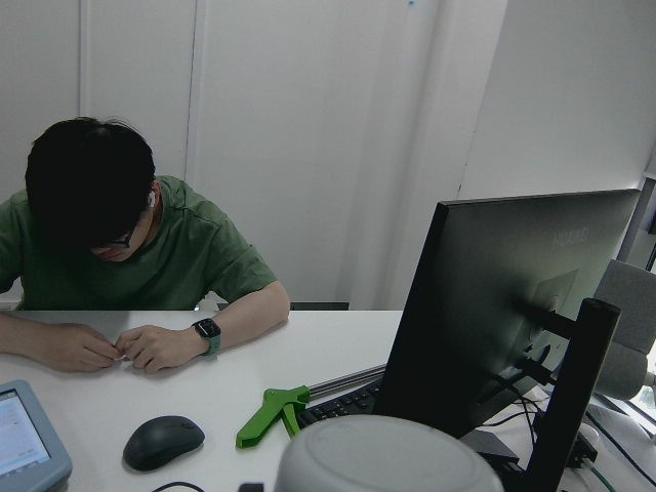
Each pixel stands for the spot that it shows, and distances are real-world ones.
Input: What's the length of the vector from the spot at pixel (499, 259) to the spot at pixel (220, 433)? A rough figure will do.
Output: The distance is about 0.5 m.
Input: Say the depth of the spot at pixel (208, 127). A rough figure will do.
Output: 2.1 m.
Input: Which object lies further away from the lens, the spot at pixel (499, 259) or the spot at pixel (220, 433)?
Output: Looks like the spot at pixel (220, 433).
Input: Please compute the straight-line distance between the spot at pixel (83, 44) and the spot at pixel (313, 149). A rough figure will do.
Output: Looks like 1.0 m.
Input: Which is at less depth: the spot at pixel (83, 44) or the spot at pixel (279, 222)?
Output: The spot at pixel (83, 44) is the nearer one.
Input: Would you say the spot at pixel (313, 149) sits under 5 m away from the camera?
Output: yes
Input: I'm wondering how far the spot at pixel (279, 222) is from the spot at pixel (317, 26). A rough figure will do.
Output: Somewhere around 0.9 m.
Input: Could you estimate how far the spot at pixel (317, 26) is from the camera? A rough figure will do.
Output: About 2.1 m.
